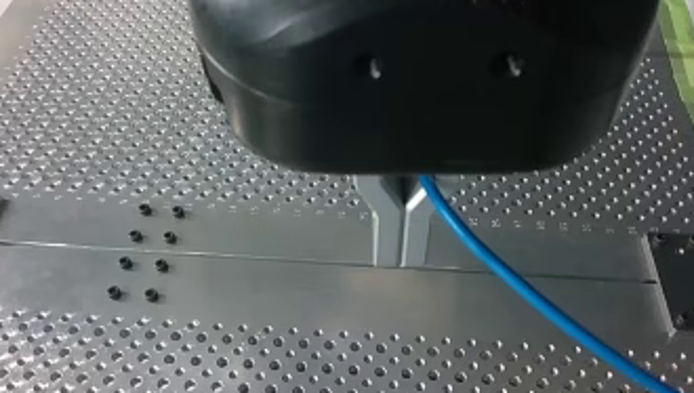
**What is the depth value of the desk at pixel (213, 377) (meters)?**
0.469

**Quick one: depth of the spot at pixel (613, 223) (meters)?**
0.573

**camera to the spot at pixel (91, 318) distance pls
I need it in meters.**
0.506

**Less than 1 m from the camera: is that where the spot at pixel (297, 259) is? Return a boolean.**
true

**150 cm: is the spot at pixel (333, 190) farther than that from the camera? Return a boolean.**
false

